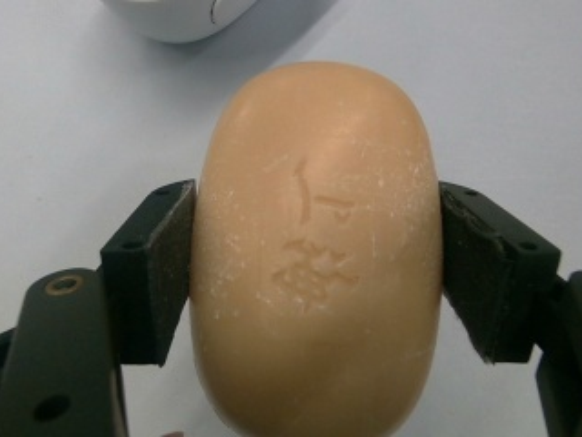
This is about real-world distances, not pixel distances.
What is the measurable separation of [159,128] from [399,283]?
0.500 ft

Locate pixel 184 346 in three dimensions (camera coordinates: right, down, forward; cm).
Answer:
(-4.5, 5.4, 16.6)

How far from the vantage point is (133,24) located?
17.2 centimetres

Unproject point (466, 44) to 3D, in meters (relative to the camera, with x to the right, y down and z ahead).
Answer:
(0.090, -0.089, 0.201)

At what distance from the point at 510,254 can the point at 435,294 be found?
20 millimetres

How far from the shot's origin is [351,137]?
8.3 cm

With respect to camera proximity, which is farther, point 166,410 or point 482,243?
point 166,410

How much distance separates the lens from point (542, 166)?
0.617 ft

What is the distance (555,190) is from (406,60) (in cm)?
9.5

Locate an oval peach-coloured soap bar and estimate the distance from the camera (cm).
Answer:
(315, 246), 7.6 cm

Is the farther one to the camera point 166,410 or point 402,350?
point 166,410

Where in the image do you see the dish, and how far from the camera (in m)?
[179, 20], 0.164 m

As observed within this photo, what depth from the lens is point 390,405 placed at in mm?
78

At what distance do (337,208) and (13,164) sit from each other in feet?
0.589

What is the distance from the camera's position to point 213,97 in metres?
0.196

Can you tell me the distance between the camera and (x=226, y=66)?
20.0 cm

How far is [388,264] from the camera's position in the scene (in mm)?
79

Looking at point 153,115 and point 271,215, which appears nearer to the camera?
point 271,215

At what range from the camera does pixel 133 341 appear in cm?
7.5
